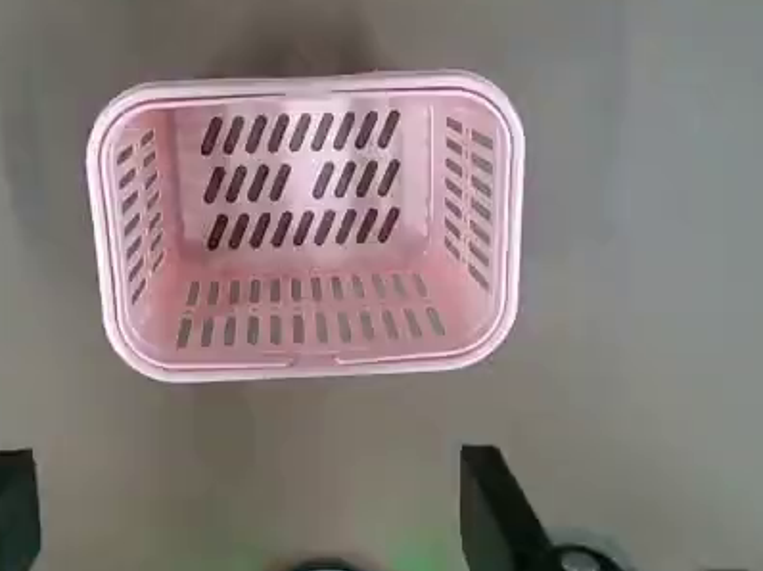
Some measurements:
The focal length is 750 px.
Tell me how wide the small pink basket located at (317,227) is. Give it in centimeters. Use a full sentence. The physical width of the small pink basket located at (317,227) comes out to 27.1 cm.
